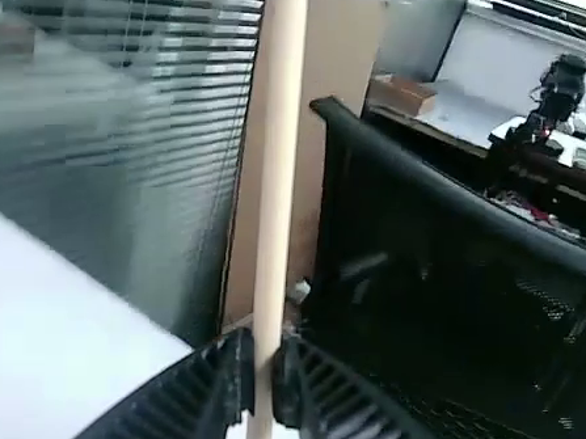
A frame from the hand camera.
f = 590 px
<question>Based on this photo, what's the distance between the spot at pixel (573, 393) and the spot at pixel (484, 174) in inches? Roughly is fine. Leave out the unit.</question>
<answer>26</answer>
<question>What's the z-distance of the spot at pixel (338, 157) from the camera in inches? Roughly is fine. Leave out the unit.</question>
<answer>24</answer>
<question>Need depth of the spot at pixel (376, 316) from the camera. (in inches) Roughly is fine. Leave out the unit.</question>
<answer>27</answer>
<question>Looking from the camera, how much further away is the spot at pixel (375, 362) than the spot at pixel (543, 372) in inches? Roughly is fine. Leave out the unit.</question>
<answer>6</answer>
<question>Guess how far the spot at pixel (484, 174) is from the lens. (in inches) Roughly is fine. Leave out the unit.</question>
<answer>46</answer>
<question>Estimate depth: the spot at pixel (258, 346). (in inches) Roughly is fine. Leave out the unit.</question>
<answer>5</answer>
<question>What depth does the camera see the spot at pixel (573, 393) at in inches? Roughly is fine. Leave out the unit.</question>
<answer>22</answer>
